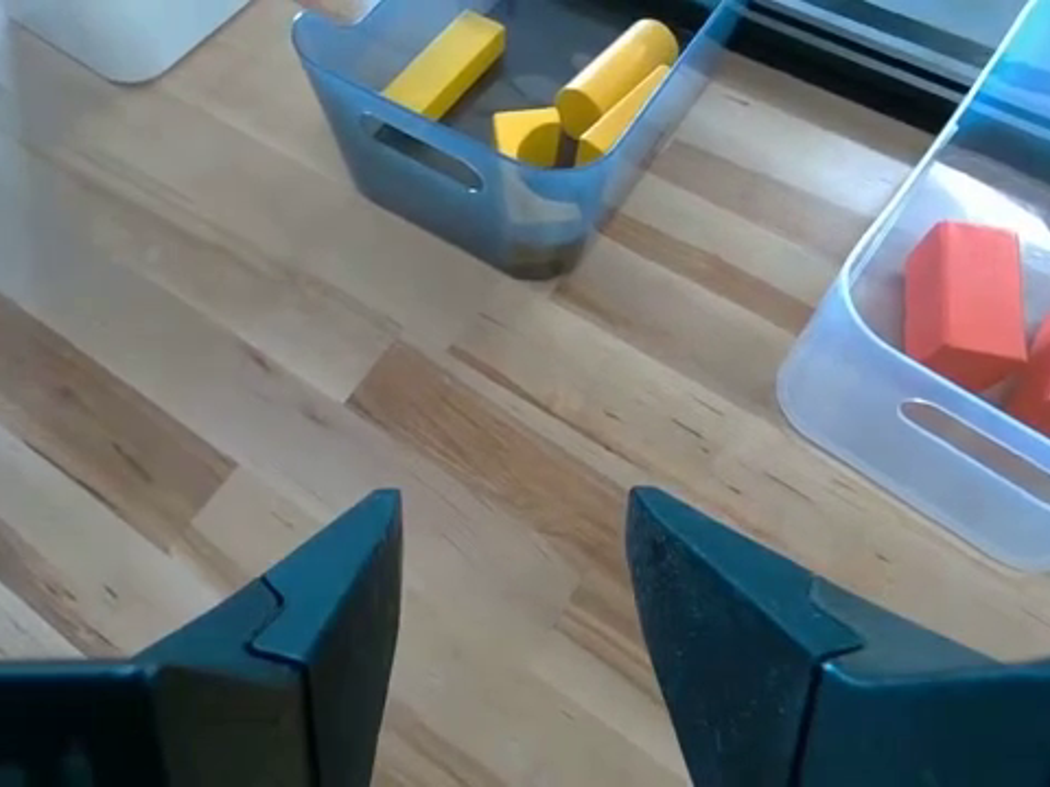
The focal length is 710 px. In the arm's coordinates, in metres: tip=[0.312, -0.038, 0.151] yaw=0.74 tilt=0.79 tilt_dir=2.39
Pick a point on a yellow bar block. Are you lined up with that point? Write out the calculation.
Yellow bar block: pixel (526, 127)
Spot straight below the gripper: (519, 633)
Offset right in the picture ≈ 0.010 m
Offset up in the picture ≈ 0.207 m
Picture right, in the arm's axes = (cos(yaw), sin(yaw)) = (cos(0.74), sin(0.74)) = (0.738, 0.674)
Picture up, in the arm's axes = (-sin(yaw), cos(yaw)) = (-0.674, 0.738)
Move = offset right · picture right + offset up · picture up = 0.010 · (0.738, 0.674) + 0.207 · (-0.674, 0.738) = (-0.132, 0.160) m
Target = tip + move = (0.312, -0.038) + (-0.132, 0.160) = (0.180, 0.122) m
Length of the move = √((-0.132)² + 0.160²) = 0.207 m
Lined up (within 0.02 m)? 0.207 ≥ 0.02, so no
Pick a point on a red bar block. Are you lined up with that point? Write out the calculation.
Red bar block: pixel (963, 296)
Spot straight below the gripper: (519, 633)
Offset right in the picture ≈ 0.174 m
Offset up in the picture ≈ 0.118 m
Picture right, in the arm's axes = (cos(yaw), sin(yaw)) = (cos(0.74), sin(0.74)) = (0.738, 0.674)
Picture up, in the arm's axes = (-sin(yaw), cos(yaw)) = (-0.674, 0.738)
Move = offset right · picture right + offset up · picture up = 0.174 · (0.738, 0.674) + 0.118 · (-0.674, 0.738) = (0.049, 0.204) m
Target = tip + move = (0.312, -0.038) + (0.049, 0.204) = (0.361, 0.166) m
Length of the move = √(0.049² + 0.204²) = 0.210 m
Lined up (within 0.02 m)? 0.210 ≥ 0.02, so no
